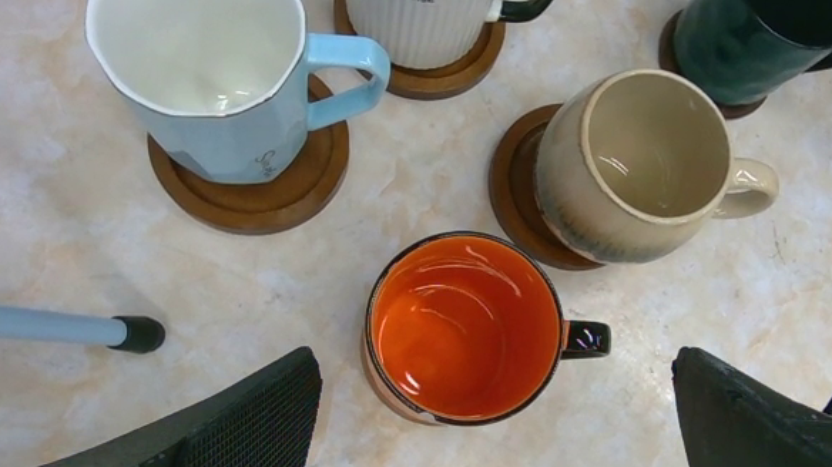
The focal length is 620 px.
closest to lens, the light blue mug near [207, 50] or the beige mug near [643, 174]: light blue mug
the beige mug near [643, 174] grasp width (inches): 4
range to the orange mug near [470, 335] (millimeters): 353
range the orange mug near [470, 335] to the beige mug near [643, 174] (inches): 6
